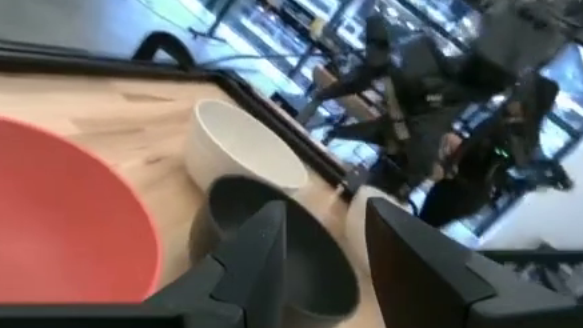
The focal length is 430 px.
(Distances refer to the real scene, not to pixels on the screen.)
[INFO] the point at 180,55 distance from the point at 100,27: 2900 millimetres
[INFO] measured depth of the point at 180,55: 707 millimetres
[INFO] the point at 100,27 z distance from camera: 3176 millimetres
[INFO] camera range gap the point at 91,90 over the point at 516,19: 115 millimetres
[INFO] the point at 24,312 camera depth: 35 millimetres
